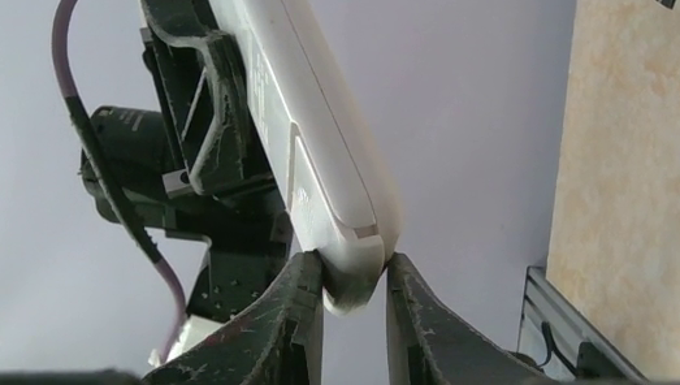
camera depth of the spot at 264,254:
0.35 metres.
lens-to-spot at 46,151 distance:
0.77 metres.
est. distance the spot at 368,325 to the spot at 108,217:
0.52 metres.
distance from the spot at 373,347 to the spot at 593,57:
0.48 metres.
